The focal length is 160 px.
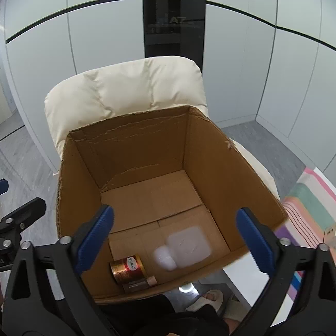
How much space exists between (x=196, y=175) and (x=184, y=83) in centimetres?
28.6

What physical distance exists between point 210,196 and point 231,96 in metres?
1.08

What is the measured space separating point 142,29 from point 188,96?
0.53m

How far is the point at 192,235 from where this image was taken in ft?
1.14

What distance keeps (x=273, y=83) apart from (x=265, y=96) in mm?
171

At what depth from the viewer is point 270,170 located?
1.01 m

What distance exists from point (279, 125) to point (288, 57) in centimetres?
65.4

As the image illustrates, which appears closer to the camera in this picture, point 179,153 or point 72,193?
point 72,193

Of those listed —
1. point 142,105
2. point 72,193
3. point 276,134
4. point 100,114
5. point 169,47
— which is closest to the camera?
point 72,193

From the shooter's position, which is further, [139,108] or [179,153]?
[139,108]

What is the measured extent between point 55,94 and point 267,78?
1.58m

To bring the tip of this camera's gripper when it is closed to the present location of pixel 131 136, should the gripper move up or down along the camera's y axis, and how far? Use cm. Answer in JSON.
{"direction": "up", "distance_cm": 10.2}

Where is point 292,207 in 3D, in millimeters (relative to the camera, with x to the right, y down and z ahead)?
(344, 114, 331)

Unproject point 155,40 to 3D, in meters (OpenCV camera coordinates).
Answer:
(-0.077, -0.675, 0.642)

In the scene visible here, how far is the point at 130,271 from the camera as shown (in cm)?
25.2

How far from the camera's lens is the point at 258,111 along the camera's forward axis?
1.37 meters

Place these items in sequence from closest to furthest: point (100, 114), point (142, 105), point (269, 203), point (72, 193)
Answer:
point (269, 203), point (72, 193), point (100, 114), point (142, 105)

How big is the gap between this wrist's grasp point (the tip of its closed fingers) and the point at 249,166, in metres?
0.15

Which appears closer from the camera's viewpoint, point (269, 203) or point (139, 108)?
point (269, 203)

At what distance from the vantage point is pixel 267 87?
1.13 m

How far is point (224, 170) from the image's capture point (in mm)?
284

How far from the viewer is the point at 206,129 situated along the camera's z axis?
30.1cm

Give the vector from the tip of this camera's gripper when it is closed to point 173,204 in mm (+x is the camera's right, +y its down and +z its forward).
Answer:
(9, 63, 279)

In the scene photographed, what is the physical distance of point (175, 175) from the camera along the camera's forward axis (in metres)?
0.47

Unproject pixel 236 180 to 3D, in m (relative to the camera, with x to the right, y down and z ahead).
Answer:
(0.117, 0.023, 0.255)

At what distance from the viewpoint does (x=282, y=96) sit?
3.387ft

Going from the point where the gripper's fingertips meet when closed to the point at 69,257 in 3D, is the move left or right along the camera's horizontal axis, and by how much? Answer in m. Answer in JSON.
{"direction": "left", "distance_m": 0.054}
